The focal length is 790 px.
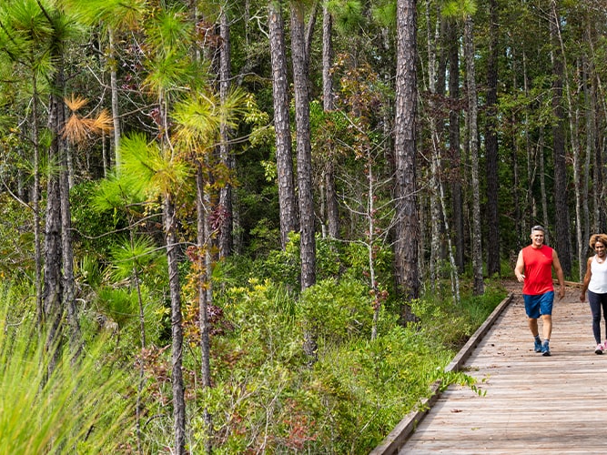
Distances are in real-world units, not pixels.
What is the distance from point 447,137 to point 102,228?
21.6 m

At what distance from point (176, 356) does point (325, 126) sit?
494 inches

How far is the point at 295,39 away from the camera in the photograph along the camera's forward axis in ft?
52.8

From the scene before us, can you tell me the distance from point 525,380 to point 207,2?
5.95 metres

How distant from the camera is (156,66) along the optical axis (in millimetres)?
5467

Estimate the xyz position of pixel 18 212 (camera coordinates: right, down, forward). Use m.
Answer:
(-4.75, -0.25, 13.22)

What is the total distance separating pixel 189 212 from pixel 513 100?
24.0 meters

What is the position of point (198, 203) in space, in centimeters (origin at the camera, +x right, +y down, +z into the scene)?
(-76, -17, 570)

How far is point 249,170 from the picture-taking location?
96.0 ft

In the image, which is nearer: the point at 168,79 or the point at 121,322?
the point at 168,79

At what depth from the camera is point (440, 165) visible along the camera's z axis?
1000 inches

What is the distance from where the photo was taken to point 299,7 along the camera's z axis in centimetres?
1013

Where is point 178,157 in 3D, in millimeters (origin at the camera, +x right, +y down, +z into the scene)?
(-846, -472, 5359)

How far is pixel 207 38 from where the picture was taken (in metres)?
6.06

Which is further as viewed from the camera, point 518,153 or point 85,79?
point 518,153

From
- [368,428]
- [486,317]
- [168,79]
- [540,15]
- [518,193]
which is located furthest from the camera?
[518,193]

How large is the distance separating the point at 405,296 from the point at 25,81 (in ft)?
25.9

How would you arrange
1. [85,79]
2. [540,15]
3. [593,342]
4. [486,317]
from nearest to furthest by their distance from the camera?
[593,342], [486,317], [85,79], [540,15]

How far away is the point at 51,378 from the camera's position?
2944 mm

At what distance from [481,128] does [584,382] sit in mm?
26497

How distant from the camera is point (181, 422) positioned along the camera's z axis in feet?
16.7

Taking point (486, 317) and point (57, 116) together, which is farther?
point (486, 317)

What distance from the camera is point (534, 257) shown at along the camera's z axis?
1069cm
